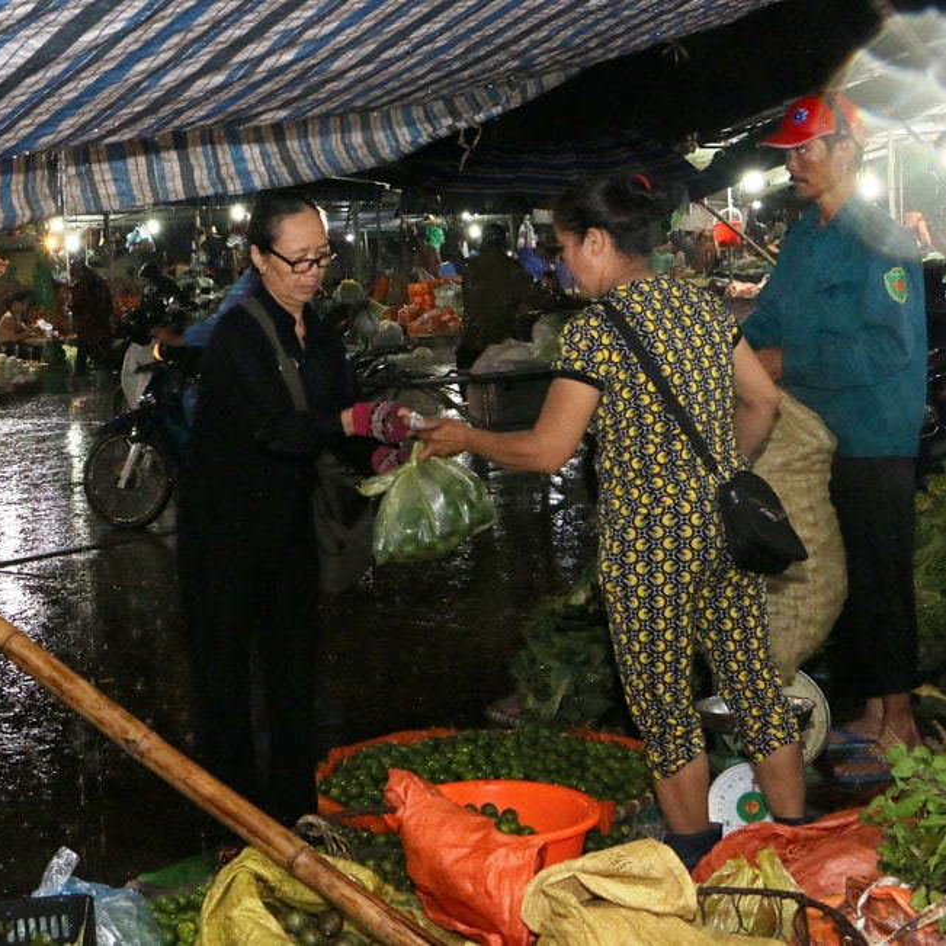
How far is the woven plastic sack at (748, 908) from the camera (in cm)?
288.1
